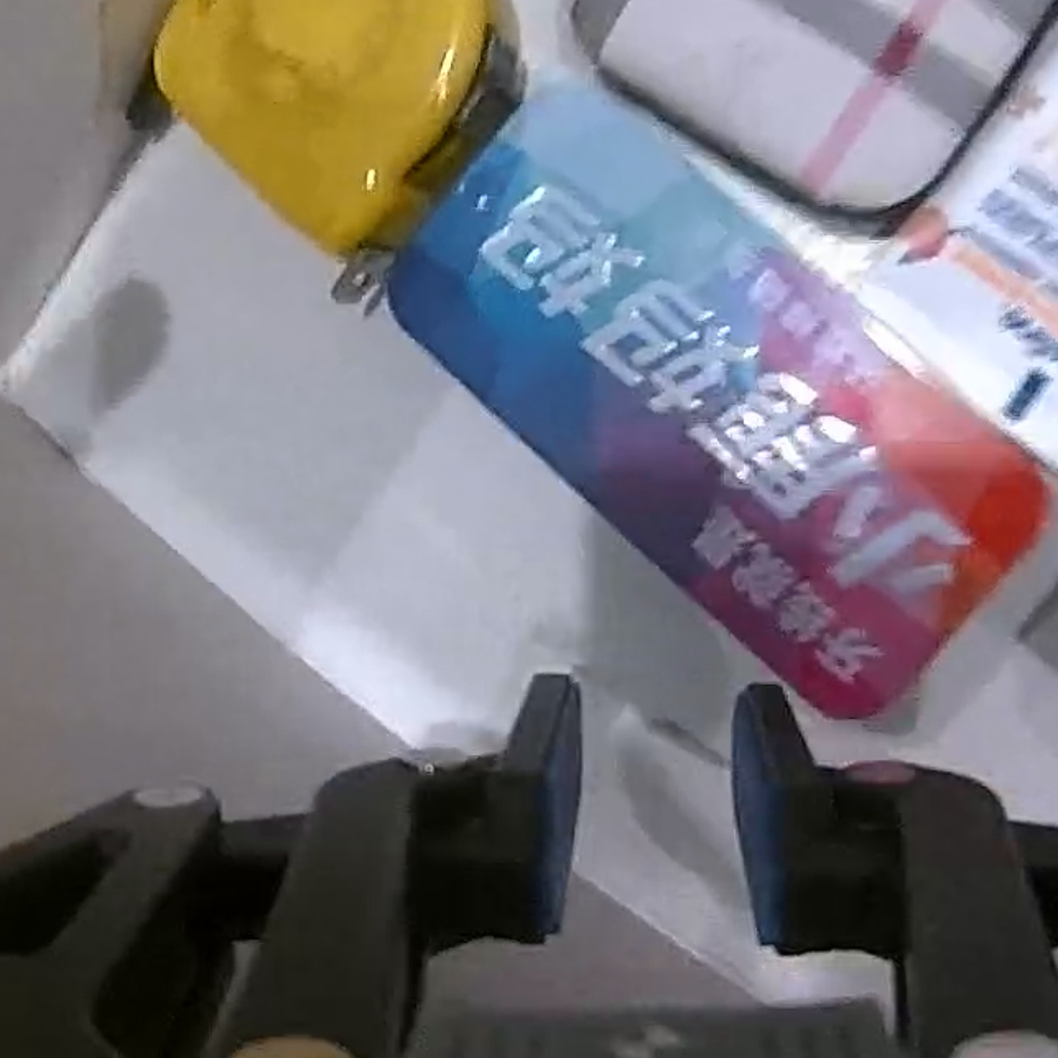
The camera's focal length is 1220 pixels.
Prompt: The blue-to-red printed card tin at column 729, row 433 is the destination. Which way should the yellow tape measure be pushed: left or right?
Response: right

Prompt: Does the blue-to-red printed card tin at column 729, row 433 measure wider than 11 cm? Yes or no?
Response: no

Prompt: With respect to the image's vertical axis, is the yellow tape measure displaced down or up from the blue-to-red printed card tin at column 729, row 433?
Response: up

